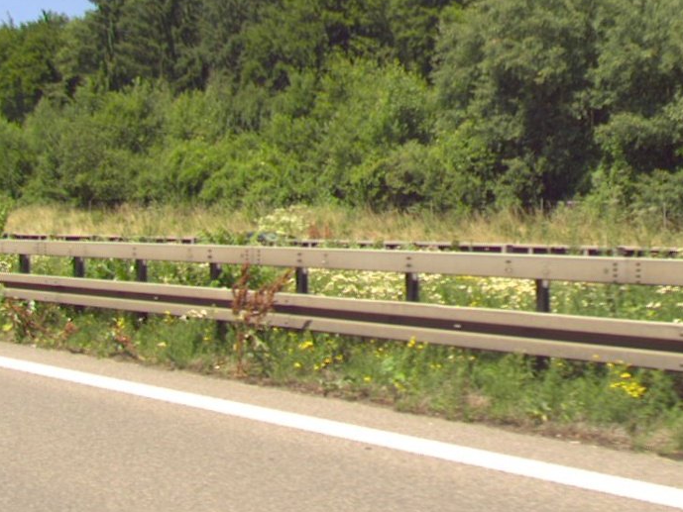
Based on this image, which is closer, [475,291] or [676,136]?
[475,291]

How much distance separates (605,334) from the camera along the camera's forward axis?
681 centimetres

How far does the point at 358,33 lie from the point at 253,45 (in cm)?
799

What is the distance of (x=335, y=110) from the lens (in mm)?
57179

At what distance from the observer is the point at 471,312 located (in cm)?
913

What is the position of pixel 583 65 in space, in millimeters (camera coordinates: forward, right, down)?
(37713, 9352, -7163)

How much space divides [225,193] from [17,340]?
41690 millimetres

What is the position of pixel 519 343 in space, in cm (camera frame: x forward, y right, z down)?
(718, 130, 61)

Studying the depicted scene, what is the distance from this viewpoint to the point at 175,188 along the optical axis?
56.2 meters

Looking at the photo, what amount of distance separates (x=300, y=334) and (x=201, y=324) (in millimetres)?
1663

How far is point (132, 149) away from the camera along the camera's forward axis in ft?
205

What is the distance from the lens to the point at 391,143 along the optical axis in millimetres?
49684

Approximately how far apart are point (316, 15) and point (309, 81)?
46.7 ft

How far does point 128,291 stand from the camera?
35.0 ft

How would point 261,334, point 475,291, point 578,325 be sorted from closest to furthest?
point 578,325 → point 475,291 → point 261,334

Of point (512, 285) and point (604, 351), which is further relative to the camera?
point (512, 285)

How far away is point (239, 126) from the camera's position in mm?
61615

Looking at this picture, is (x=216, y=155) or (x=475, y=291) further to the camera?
(x=216, y=155)

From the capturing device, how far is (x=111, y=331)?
34.7 feet

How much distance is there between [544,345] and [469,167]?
3565 cm

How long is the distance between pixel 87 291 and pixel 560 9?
103 feet

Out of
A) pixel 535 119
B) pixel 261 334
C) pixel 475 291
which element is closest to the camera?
pixel 475 291

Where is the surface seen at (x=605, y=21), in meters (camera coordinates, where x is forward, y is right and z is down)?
(38.52, 10.46, -9.03)
